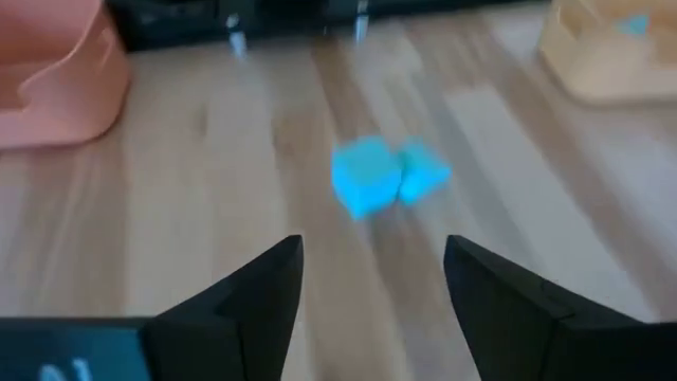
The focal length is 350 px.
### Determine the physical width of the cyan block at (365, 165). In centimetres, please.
I'd say 4.0 centimetres.

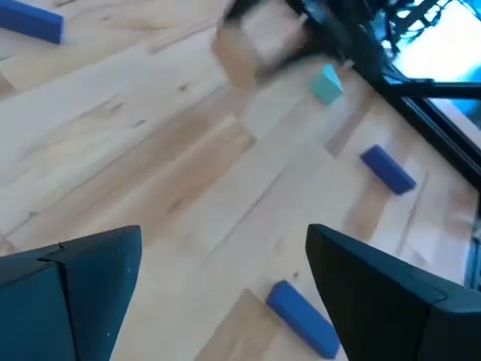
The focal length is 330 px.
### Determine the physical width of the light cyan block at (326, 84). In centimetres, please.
I'd say 4.4 centimetres.

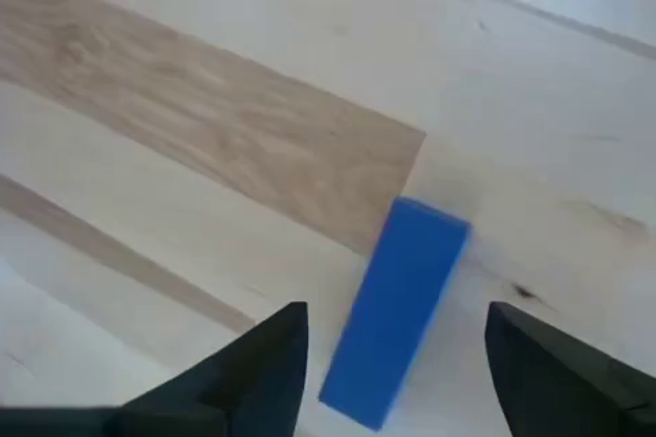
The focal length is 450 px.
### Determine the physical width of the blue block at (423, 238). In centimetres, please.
I'd say 2.3 centimetres.

